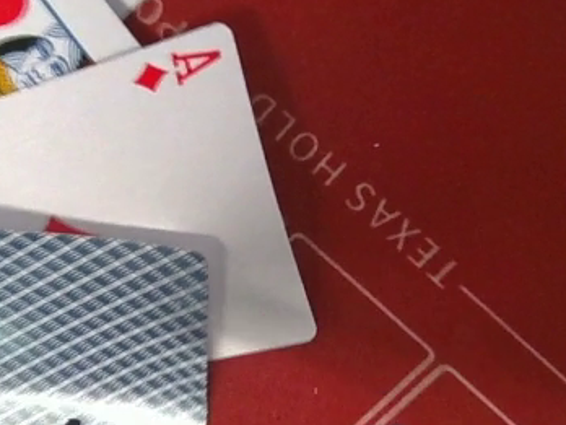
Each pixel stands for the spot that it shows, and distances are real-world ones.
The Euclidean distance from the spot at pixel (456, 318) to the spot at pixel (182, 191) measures 56 millimeters.
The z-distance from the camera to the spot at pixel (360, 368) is 124 millimeters.
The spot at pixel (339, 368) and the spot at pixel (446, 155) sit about 45 millimeters from each other.
